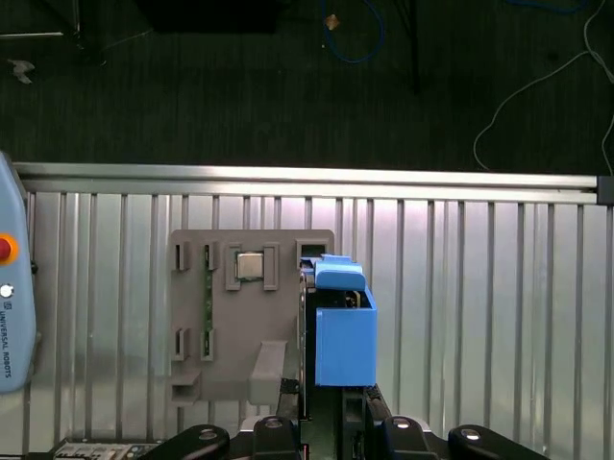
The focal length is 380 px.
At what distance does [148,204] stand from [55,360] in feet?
0.771

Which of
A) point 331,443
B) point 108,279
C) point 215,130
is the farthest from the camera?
point 215,130

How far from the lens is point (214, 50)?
1.304 metres

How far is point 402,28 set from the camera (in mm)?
1317

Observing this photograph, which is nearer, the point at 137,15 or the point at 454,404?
the point at 454,404

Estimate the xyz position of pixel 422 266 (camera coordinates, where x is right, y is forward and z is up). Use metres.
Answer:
(0.149, 0.491, -0.047)

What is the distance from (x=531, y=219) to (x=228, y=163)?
1002 millimetres

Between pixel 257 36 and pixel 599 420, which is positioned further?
pixel 257 36

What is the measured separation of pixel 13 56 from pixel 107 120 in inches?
15.41

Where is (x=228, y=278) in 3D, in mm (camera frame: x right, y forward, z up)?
(-97, 470, -61)

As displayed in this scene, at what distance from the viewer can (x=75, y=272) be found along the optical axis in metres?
0.483

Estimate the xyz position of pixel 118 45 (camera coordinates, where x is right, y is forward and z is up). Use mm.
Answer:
(-649, 1301, 635)

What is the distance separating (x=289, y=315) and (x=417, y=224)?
0.662ft

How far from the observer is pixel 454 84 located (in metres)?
1.322

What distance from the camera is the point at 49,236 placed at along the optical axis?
483mm

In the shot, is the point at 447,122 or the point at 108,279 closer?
the point at 108,279

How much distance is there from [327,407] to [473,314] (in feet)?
1.387

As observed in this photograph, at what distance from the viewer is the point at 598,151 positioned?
4.369ft

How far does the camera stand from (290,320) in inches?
18.87

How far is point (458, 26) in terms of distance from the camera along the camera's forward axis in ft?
4.356

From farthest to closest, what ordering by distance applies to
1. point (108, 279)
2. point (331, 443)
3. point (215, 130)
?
point (215, 130)
point (108, 279)
point (331, 443)

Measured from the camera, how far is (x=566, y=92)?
1.334 m

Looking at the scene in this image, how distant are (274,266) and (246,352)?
11.6 cm
